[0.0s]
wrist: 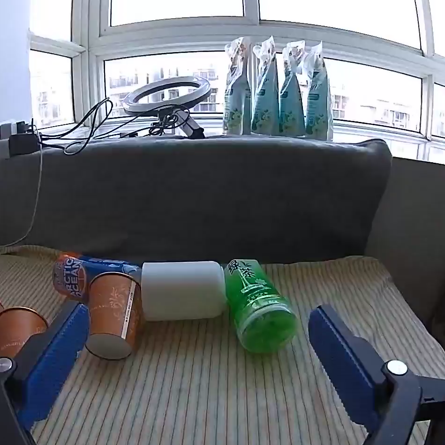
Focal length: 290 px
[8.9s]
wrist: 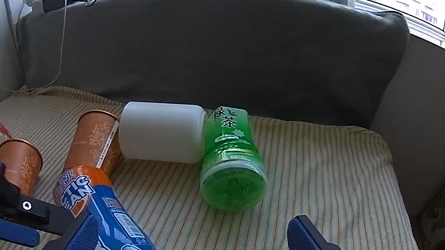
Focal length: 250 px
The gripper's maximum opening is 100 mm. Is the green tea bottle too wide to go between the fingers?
Nope.
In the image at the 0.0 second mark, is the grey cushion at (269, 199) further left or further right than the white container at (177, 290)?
Right.
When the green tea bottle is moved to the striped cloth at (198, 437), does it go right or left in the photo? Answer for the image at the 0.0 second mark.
Left.
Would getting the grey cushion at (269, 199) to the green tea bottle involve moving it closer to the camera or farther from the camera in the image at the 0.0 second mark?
Closer.
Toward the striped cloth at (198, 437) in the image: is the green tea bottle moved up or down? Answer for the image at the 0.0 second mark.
Down.
